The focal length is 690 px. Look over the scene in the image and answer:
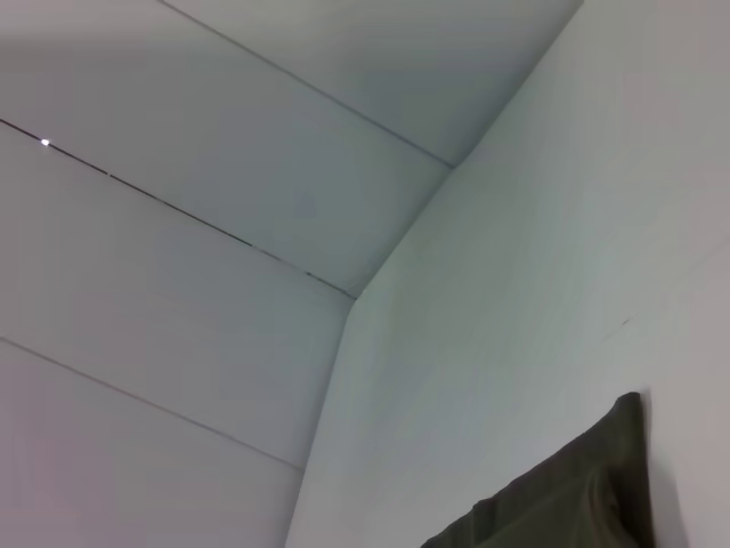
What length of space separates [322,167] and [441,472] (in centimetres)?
65.5

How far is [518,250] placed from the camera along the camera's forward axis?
705mm

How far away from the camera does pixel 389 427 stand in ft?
2.678

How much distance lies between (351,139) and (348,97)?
7.4 cm

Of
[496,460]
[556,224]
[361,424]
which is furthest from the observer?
[361,424]

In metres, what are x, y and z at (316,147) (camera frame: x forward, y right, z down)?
(1.129, -0.090, -0.211)

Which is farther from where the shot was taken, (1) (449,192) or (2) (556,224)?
(1) (449,192)

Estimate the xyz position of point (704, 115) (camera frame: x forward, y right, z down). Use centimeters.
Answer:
(50.2, 23.9, -11.6)

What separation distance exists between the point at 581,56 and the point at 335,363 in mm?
685

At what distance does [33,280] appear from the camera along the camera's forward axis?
1.094 meters

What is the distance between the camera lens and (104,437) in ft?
3.283

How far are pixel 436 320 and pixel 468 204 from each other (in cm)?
19.2

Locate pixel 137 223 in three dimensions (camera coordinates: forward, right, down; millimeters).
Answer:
(1230, -414, -95)

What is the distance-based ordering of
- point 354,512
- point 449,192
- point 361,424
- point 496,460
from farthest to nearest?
point 449,192 → point 361,424 → point 354,512 → point 496,460

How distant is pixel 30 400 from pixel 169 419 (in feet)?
0.636

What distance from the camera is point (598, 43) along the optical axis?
0.774m

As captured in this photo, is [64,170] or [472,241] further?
[64,170]

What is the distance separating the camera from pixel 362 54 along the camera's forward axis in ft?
3.296

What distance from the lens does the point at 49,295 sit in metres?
1.092

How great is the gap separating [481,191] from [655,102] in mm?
352

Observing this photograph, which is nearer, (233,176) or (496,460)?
(496,460)

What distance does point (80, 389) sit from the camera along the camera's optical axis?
1.028 m

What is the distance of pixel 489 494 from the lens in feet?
1.735
